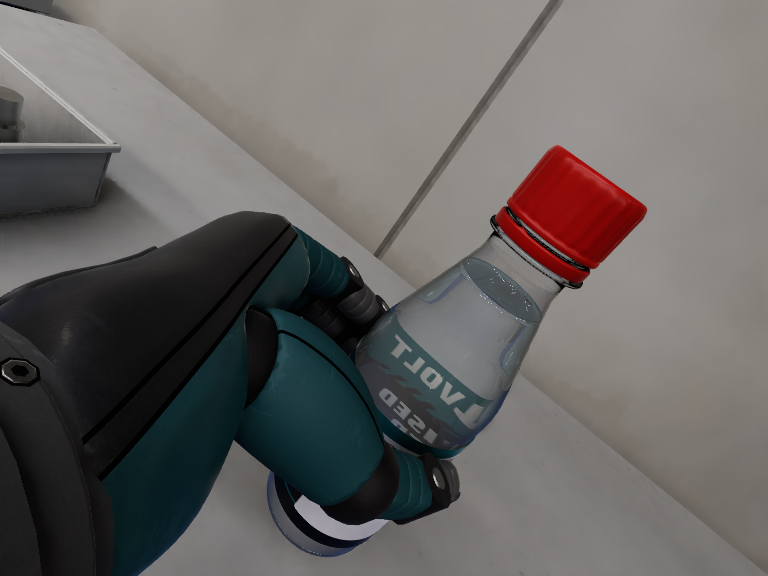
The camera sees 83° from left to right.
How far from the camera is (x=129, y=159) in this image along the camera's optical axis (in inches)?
14.81

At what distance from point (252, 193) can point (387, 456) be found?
39.8cm

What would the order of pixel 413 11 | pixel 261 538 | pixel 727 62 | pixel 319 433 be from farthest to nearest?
pixel 413 11 → pixel 727 62 → pixel 261 538 → pixel 319 433

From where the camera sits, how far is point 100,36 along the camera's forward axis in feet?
1.794

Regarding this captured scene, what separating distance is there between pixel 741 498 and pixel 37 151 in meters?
0.719

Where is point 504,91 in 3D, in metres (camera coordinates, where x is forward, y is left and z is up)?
(0.459, -0.127, 0.206)

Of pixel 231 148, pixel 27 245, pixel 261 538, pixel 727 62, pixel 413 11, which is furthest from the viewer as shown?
pixel 231 148

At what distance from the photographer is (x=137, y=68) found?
0.536m

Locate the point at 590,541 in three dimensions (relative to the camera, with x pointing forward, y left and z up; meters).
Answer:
(0.335, -0.158, -0.194)

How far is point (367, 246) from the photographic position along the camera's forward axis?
56.6 cm

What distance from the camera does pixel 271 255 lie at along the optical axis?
0.110m

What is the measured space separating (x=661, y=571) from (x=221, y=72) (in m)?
0.704

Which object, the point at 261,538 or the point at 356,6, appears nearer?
the point at 261,538

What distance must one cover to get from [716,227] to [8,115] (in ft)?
1.865

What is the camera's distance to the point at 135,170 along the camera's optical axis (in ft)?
1.210

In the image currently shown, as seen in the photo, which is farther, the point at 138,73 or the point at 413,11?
the point at 138,73

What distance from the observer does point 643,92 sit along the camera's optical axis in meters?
0.418

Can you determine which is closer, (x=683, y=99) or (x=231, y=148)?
(x=683, y=99)

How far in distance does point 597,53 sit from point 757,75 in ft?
0.442

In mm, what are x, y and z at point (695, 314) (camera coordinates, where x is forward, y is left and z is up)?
(457, -326, -28)

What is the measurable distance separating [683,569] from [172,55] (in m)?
0.802

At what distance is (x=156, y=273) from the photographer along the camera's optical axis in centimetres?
7.5

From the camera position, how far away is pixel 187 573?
176 millimetres
